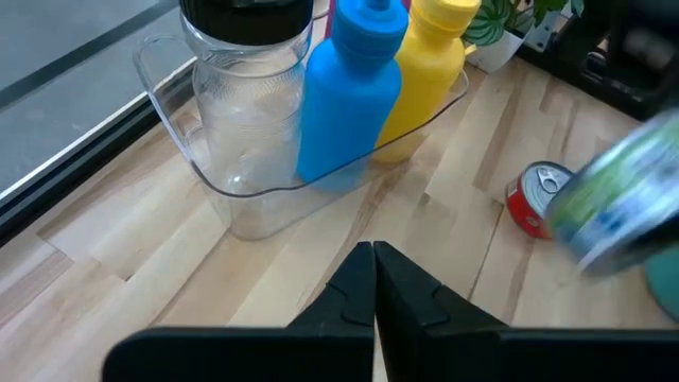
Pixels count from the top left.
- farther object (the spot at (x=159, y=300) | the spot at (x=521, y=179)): The spot at (x=521, y=179).
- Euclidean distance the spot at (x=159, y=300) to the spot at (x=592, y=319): 40.3cm.
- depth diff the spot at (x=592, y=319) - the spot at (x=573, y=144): -12.0cm.
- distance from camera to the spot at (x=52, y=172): 28.8cm.
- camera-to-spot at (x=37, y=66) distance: 132.2cm.
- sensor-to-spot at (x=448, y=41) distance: 26.0cm.
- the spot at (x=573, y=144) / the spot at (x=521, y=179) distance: 15.7cm.
